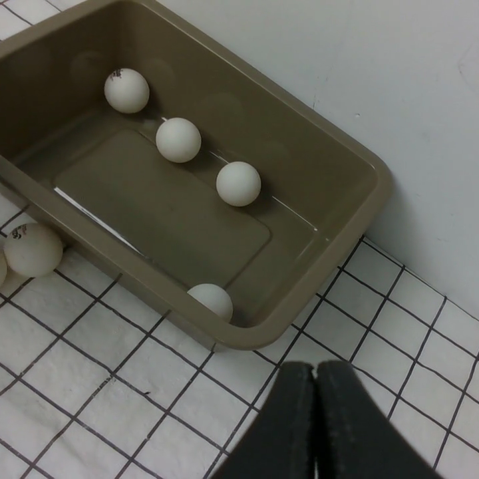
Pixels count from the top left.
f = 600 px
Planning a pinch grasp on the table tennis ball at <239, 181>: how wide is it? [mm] 39
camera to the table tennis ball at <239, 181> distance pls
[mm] 527
